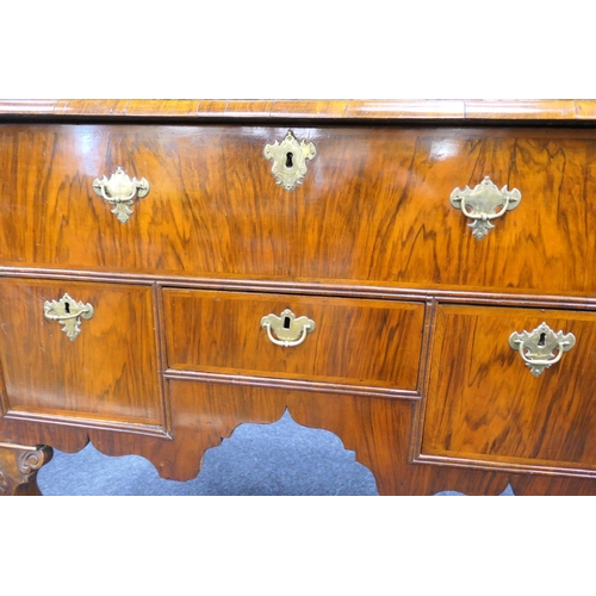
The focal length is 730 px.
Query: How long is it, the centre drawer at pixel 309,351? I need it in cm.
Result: 36.6
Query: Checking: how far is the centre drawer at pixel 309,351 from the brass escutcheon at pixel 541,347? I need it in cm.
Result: 32.1
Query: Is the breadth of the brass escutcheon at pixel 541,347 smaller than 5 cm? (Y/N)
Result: N
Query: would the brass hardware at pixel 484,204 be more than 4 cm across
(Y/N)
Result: Y
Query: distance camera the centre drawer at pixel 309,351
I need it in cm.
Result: 104.6
